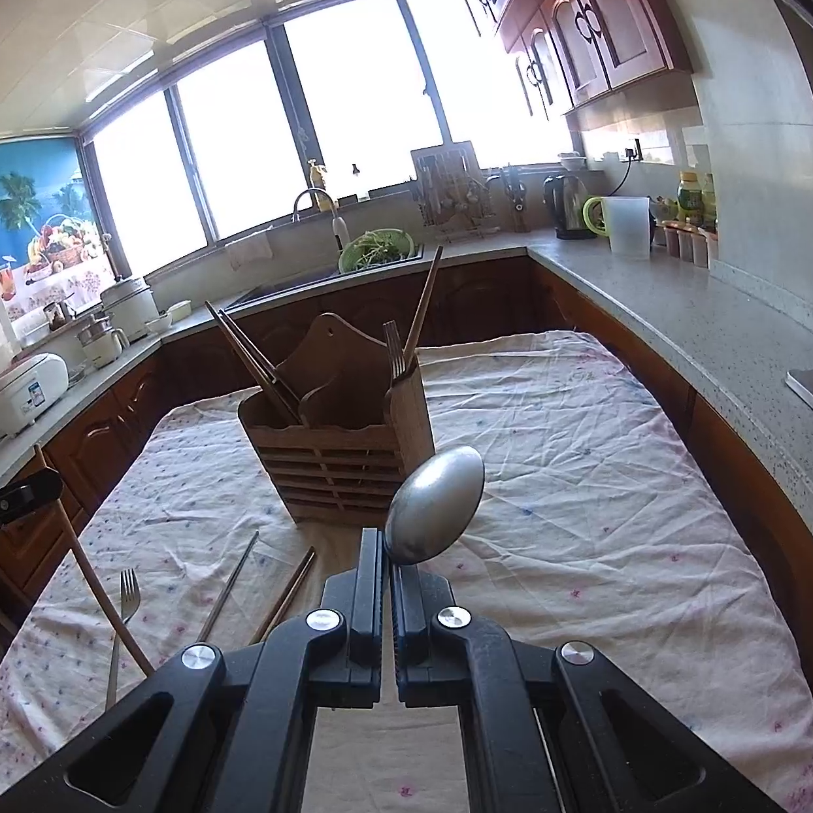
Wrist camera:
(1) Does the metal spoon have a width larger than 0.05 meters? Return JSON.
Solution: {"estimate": false}
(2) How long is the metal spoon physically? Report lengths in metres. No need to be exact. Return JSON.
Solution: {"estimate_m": 0.04}
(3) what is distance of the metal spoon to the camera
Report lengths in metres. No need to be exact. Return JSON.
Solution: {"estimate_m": 0.10}
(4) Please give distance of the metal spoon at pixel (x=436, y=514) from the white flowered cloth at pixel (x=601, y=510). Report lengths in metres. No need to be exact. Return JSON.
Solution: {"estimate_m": 0.28}
